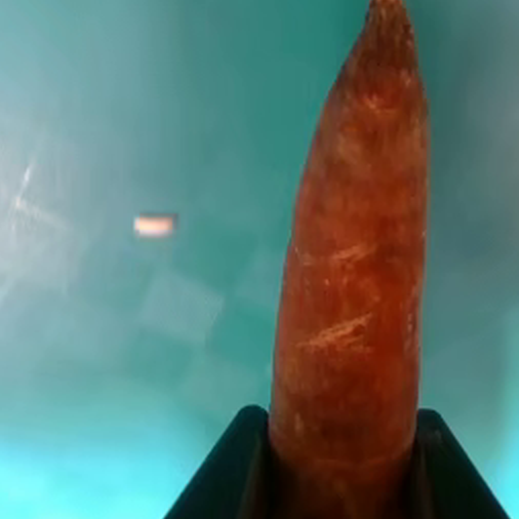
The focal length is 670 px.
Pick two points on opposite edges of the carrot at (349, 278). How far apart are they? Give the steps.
True size ≈ 1.7 cm
Endpoints: (284, 273), (421, 284)
Size in pixels = √((421 - 284)² + (284 - 273)²) = 137 px
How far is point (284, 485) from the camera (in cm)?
7.7
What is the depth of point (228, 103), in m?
0.102
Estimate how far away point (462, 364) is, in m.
0.126
